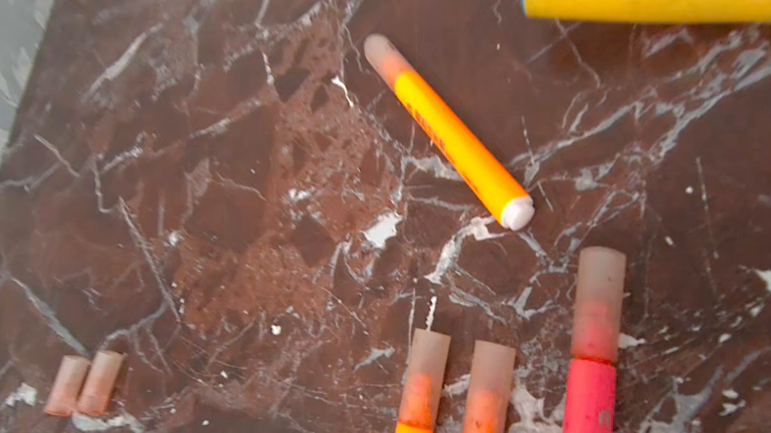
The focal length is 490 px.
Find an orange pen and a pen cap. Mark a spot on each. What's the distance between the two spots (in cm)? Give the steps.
Orange pen: pixel (485, 174), depth ~ 20.6 cm
Pen cap: pixel (601, 262), depth ~ 17.2 cm
Offset in the image plane ~ 4.8 cm
Depth offset = 20.6 - 17.2 = 3.4 cm
Straight-line distance = sqrt(offset in the image plane**2 + depth offset**2) = sqrt(4.8**2 + 3.4**2) = 5.9 cm
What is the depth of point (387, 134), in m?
0.260
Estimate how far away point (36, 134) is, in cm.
52.6
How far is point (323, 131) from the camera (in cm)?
28.7
